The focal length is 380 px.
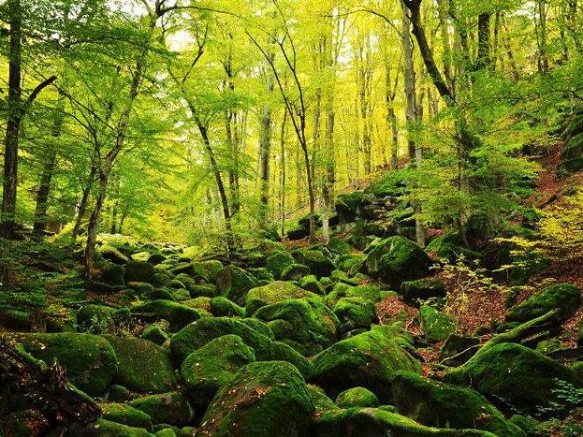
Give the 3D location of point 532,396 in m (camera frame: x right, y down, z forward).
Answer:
(3.20, 2.36, 5.16)

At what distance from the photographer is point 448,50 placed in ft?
34.3

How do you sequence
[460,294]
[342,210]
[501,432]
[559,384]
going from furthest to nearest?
[342,210], [460,294], [559,384], [501,432]

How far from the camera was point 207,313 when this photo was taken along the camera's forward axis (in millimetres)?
9410

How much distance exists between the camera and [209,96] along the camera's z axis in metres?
13.7

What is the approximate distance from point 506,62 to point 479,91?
2047cm

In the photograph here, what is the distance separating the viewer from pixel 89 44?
612 centimetres

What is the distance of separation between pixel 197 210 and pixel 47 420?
14.7m

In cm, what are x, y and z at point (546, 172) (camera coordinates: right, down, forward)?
(1390, -250, 2131)

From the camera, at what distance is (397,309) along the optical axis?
11.4m

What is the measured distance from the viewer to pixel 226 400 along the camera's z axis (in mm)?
4601

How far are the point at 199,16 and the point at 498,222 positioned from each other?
40.0ft

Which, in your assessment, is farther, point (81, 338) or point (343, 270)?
point (343, 270)

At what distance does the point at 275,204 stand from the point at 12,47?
29.0 meters

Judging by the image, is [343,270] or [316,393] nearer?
[316,393]

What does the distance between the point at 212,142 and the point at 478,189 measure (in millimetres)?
10294

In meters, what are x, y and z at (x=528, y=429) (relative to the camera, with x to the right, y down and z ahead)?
(2.86, 2.55, 4.70)

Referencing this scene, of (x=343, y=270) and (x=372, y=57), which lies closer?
(x=343, y=270)

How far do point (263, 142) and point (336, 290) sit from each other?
30.4 ft

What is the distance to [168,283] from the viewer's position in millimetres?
12795

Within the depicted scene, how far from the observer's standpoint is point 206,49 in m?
16.3

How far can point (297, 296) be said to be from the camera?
440 inches

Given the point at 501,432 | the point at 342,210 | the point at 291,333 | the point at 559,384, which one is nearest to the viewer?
the point at 501,432
